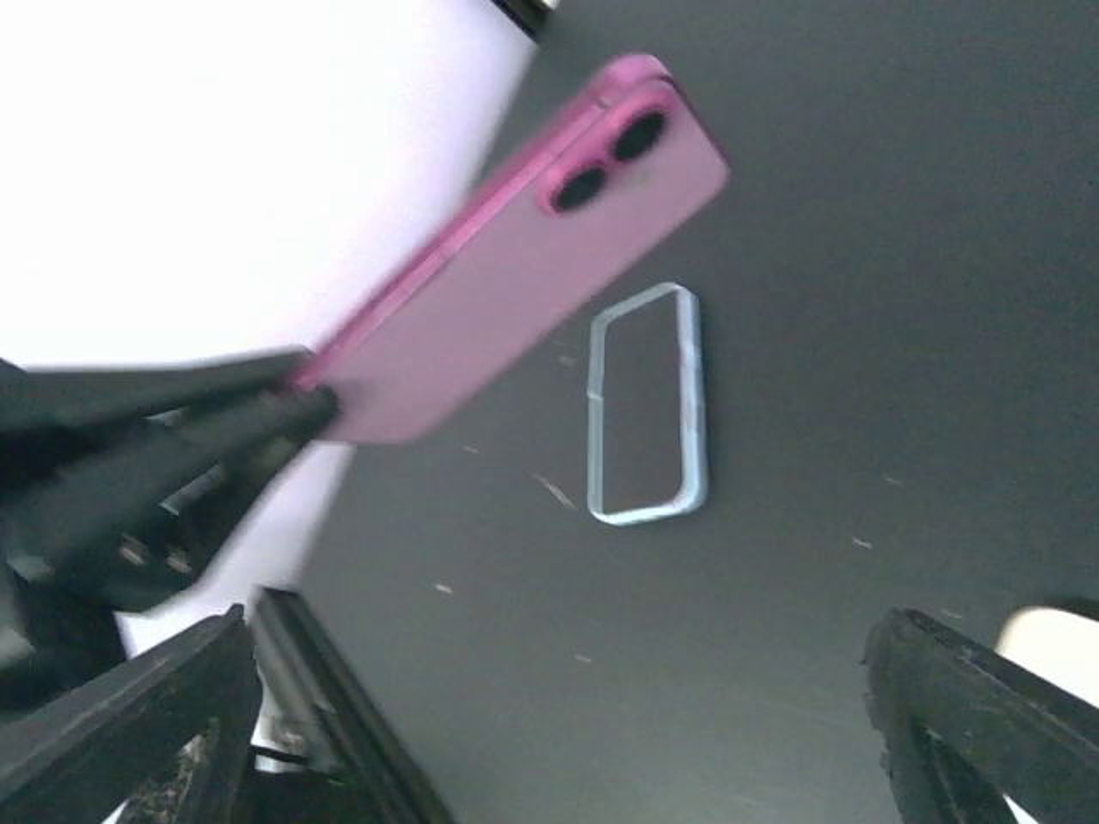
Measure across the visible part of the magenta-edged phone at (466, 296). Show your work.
Real size: about 12.4 cm
Edges: (340, 405), (688, 107)
Size in pixels = sqrt((688 - 340)^2 + (405 - 107)^2) = 458 px
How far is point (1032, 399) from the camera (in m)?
0.281
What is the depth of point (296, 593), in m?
0.706
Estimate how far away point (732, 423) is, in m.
0.385
